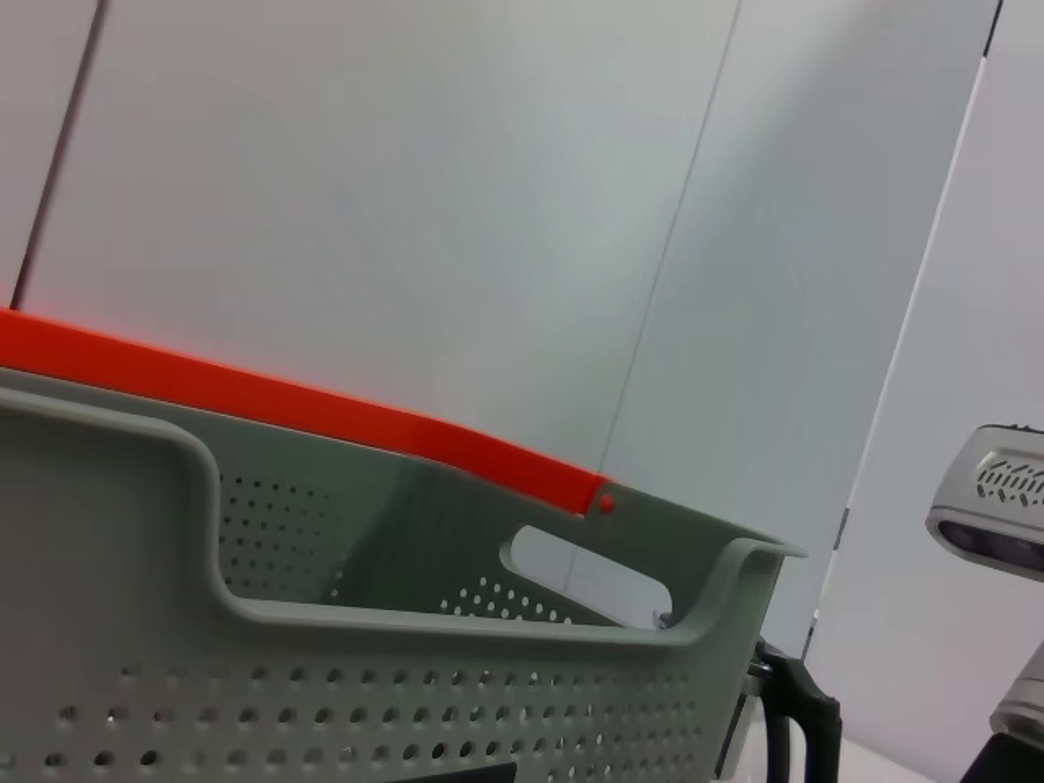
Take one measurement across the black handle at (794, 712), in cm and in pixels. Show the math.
Real size ≈ 4.1 cm
Edges: (766, 715), (839, 709)
Size in pixels = √((839 - 766)² + (715 - 709)²) = 73 px
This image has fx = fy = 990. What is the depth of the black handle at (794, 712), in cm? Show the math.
Depth = focal length · real size / size in pixels = 990 · 4.1 / 73 = 55.6 cm
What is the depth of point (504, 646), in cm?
28.3
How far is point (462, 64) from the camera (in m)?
0.539
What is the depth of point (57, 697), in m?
0.205
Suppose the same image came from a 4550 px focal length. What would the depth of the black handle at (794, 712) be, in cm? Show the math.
Depth = focal length · real size / size in pixels = 4550 · 4.1 / 73 = 255.5 cm
